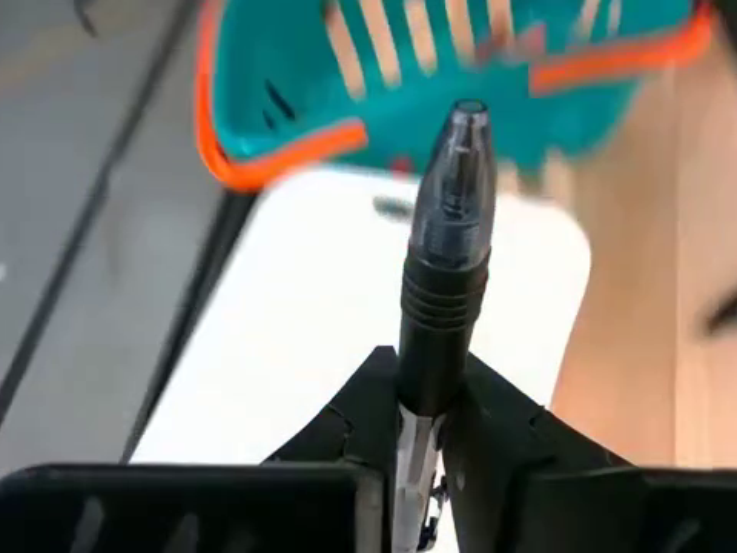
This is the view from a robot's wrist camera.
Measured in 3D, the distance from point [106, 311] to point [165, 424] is 1.41 metres.
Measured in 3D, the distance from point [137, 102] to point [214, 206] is 0.63 metres.
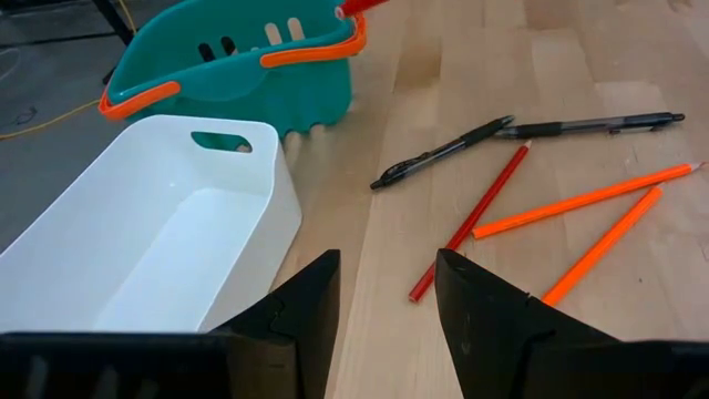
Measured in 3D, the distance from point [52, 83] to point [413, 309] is 3.27 metres.
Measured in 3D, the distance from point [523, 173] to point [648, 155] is 0.09 metres.
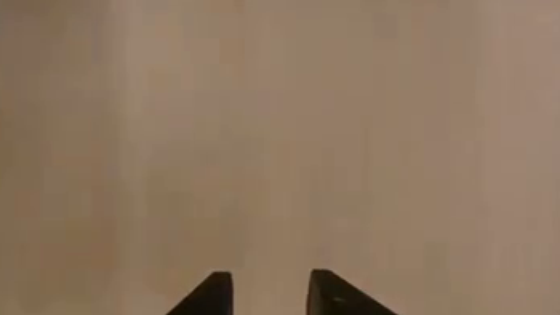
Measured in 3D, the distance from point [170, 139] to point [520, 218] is 0.14 metres.
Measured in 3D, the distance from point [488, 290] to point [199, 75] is 0.14 metres.
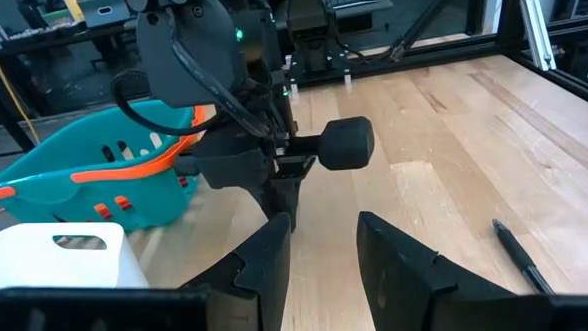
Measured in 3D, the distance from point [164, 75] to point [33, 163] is 0.30 metres.
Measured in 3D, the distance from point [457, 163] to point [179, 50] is 0.33 metres.
